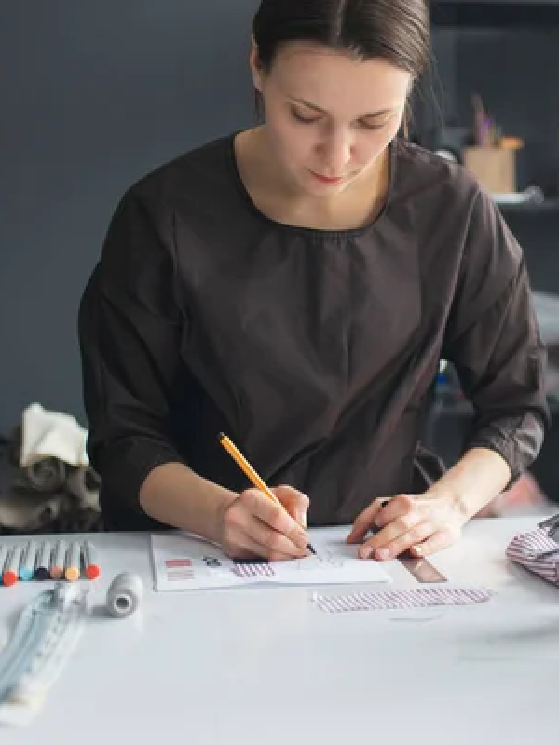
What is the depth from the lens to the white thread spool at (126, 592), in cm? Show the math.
Edge pixels: (124, 571), (124, 618)
Physical size across the view ≈ 4.5 cm
Apparent size = 618 − 571 = 47 px
Focal length ≈ 1380 px
Distance from the camera = focal length × physical size / apparent size = 1380 × 4.5 / 47 = 132.1 cm
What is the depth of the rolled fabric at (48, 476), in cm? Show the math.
Edge pixels: (24, 474), (66, 474)
Physical size across the view ≈ 8.7 cm
Apparent size = 66 − 24 = 42 px
Distance from the camera = focal length × physical size / apparent size = 1380 × 8.7 / 42 = 285.9 cm
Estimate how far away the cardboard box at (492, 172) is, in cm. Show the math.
Edge pixels: (463, 164), (515, 164)
Physical size across the view ≈ 14.4 cm
Apparent size = 515 − 463 = 52 px
Distance from the camera = focal length × physical size / apparent size = 1380 × 14.4 / 52 = 382.2 cm
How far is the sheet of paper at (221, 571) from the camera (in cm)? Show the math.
Edge pixels: (152, 564), (380, 564)
Physical size across the view ≈ 25.0 cm
Apparent size = 380 − 152 = 228 px
Distance from the camera = focal length × physical size / apparent size = 1380 × 25.0 / 228 = 151.3 cm
